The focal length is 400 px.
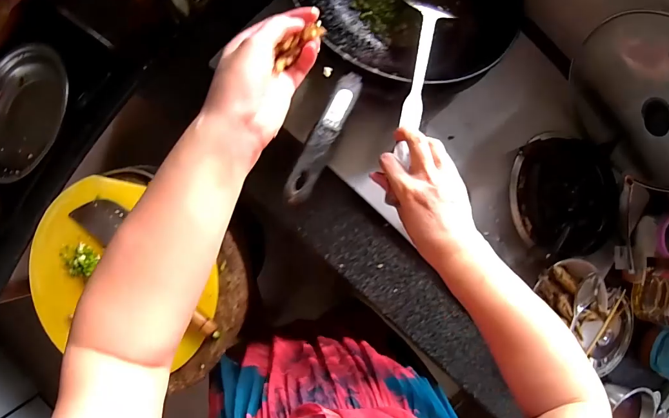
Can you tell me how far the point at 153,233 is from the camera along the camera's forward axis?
0.26 metres

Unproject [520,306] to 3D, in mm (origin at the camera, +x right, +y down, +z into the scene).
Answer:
(174, 85, 333)

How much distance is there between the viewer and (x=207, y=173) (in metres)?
0.27

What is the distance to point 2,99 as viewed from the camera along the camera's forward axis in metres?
0.47

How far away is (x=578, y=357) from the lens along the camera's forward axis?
0.31m

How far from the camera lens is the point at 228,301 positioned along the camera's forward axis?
600 mm

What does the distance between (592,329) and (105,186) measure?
33.78 inches

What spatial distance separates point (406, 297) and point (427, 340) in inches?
3.20

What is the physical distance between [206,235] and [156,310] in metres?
0.07

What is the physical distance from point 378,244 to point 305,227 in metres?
0.11

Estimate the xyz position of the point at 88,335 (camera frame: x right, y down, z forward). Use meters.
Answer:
(-0.182, 0.091, 0.244)

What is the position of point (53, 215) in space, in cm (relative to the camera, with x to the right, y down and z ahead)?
(-47.7, 0.1, 55.8)

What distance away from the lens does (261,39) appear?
0.894 ft

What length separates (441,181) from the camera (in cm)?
37.9

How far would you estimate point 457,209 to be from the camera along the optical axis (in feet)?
1.25

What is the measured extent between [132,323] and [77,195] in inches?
17.10

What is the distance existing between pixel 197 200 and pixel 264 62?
112 millimetres

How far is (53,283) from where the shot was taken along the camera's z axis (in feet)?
1.84
